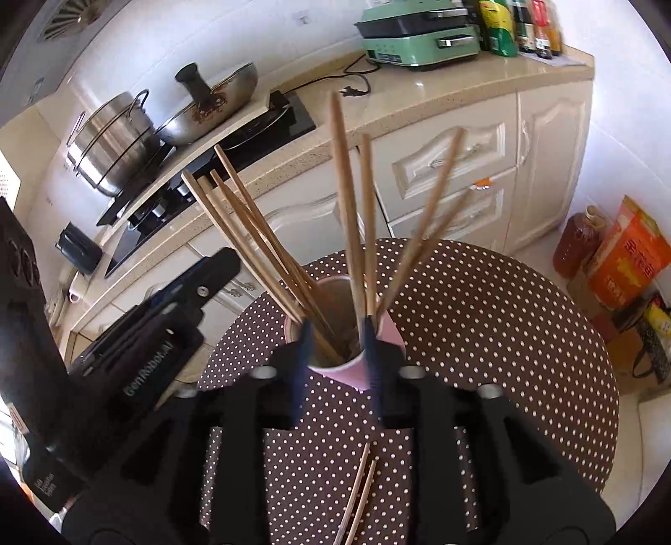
[INFO] farthest of the spot at (423,55) and the spot at (136,168): the spot at (136,168)
[INFO] camera range to the spot at (307,250): 591 mm
[INFO] est. distance the spot at (136,168) to the spot at (344,54): 771 mm
[INFO] relative depth the spot at (556,220) wrt the spot at (246,162): 305 mm
[INFO] viewer distance to the spot at (344,54): 707 mm
[INFO] the spot at (524,97) depth from viewpoint: 377 mm
[INFO] Euclidean distance the spot at (423,55) to the spot at (524,97): 249 mm
